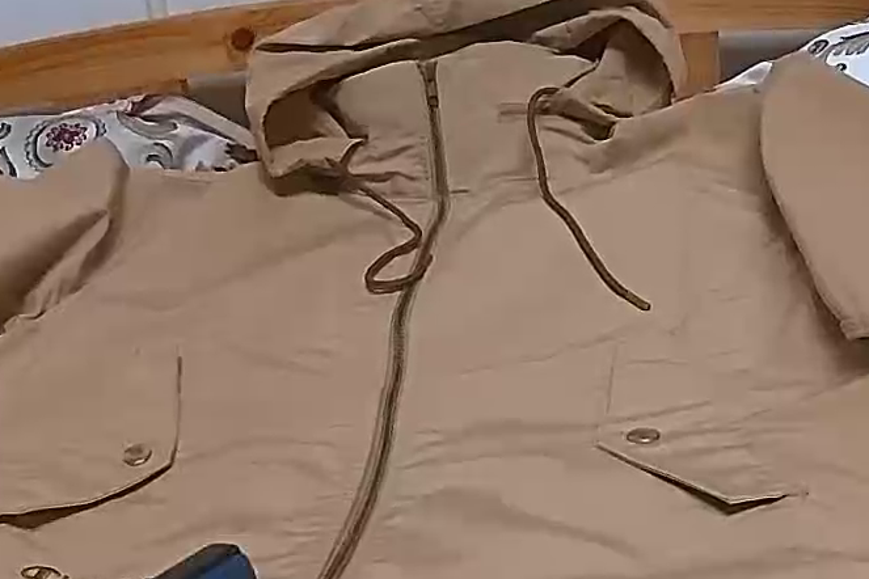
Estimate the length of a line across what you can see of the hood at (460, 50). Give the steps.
True size ≈ 31.6 cm
Edges: (247, 89), (667, 13)
Size in pixels = sqrt((667 - 247)^2 + (89 - 13)^2) = 427 px
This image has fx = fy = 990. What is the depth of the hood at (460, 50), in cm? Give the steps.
Distance = focal length * true size / size in pixels = 990 * 31.6 / 427 = 73.3 cm
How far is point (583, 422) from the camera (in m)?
0.454
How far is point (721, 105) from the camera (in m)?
0.661
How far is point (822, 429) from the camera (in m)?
0.407
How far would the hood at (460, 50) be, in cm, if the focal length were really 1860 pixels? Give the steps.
Distance = focal length * true size / size in pixels = 1860 * 31.6 / 427 = 137.6 cm
